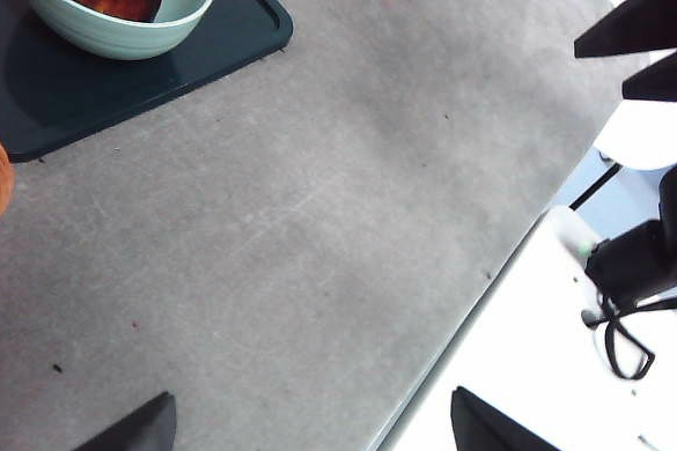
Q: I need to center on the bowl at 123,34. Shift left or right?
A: left
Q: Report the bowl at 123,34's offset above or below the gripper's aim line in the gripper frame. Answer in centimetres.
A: 9.6 cm up
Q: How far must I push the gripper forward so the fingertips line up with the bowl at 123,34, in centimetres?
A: 22.7 cm
